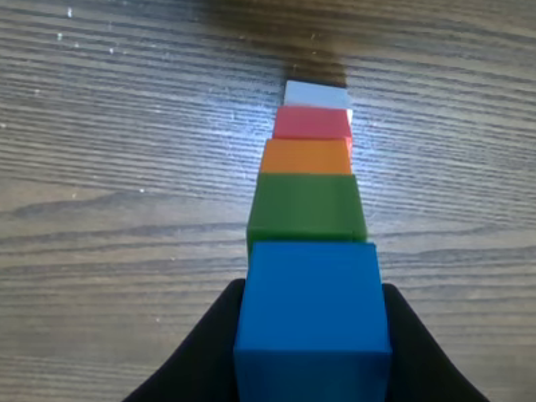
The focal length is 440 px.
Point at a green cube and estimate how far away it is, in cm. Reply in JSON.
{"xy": [307, 208], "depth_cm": 10.2}
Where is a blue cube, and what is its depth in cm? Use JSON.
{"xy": [311, 339], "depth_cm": 7.2}
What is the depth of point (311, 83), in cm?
18.6
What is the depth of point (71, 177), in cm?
20.6
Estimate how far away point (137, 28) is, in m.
0.176
